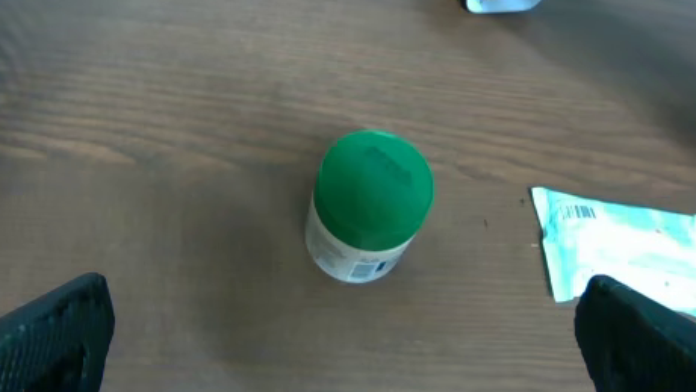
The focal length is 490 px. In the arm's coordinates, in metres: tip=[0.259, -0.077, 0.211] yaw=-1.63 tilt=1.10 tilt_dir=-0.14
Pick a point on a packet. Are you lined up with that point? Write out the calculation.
Packet: at (628, 242)
Going straight down, the gripper lands: below the image
Gap right in the image ≈ 0.230 m
Gap up in the image ≈ 0.108 m
Image right, in the arm's axes = (cos(yaw), sin(yaw)) = (cos(-1.63), sin(-1.63)) = (-0.059, -0.998)
Image up, in the arm's axes = (-sin(yaw), cos(yaw)) = (0.998, -0.059)
Move = gap right · image right + gap up · image up = 0.230 · (-0.059, -0.998) + 0.108 · (0.998, -0.059) = (0.094, -0.236) m
Goal = tip + move = (0.259, -0.077) + (0.094, -0.236) = (0.353, -0.313) m
Length of the move = √(0.094² + (-0.236)²) = 0.254 m
Lined up (within 0.02 m)? 0.254 ≥ 0.02, so no
